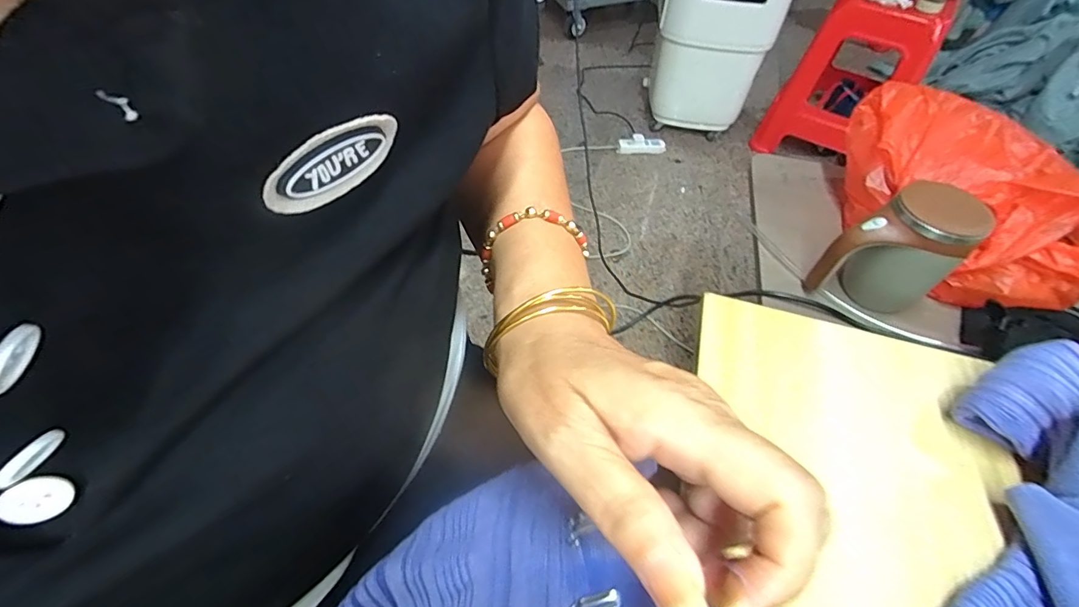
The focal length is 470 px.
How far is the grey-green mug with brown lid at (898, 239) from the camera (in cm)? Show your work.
Edges: (803, 288), (993, 216)
Physical size ≈ 23.2 cm
Size in the image = √((993 − 803)² + (288 − 216)²) = 203 px
Distance from the camera = focal length × physical size ÷ size in the image = 470 × 23.2 ÷ 203 = 53.7 cm
